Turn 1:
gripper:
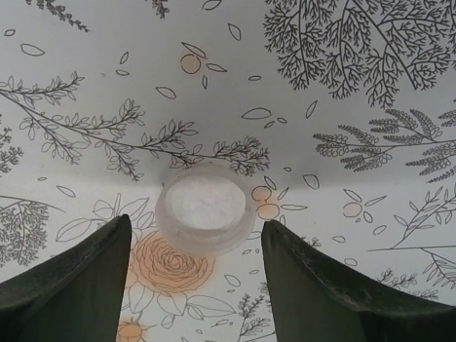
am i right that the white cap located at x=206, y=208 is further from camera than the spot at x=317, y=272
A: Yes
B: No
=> A
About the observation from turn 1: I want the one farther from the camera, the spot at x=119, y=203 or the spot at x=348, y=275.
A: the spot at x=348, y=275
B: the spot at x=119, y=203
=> B
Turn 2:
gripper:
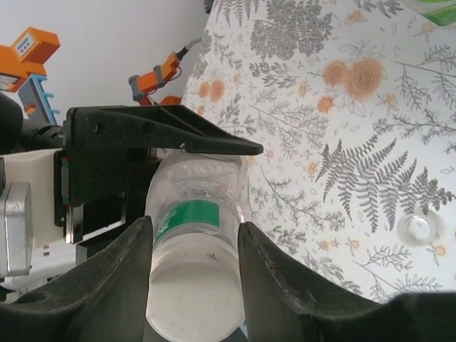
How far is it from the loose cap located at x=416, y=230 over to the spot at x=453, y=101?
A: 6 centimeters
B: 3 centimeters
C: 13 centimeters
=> C
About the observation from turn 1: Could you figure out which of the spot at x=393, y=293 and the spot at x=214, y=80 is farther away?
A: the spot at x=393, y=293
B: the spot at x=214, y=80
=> B
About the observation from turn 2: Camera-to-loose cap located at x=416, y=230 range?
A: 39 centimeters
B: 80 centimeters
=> A
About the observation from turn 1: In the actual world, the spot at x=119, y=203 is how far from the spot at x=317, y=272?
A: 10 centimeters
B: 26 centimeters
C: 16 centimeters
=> A
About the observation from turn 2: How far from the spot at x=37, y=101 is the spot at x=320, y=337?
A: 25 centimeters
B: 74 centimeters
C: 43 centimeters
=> B
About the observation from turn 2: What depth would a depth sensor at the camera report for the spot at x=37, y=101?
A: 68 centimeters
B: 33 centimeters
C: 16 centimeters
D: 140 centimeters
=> A
